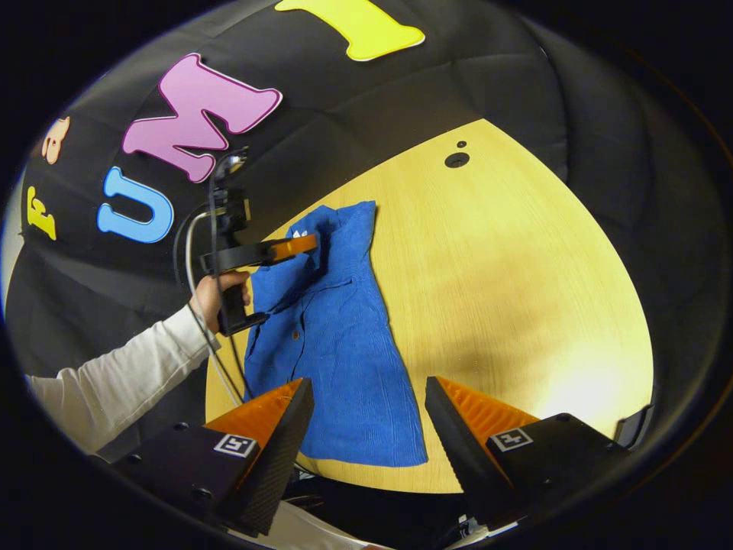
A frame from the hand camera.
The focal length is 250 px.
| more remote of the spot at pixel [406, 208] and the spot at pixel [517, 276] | The spot at pixel [406, 208]. |
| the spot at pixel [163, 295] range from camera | 836 mm. |
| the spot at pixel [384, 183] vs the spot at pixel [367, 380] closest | The spot at pixel [367, 380]. |
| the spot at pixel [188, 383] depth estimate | 886 mm. |
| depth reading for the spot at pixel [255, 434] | 73 mm. |
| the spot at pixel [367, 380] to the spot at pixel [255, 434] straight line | 268 mm. |
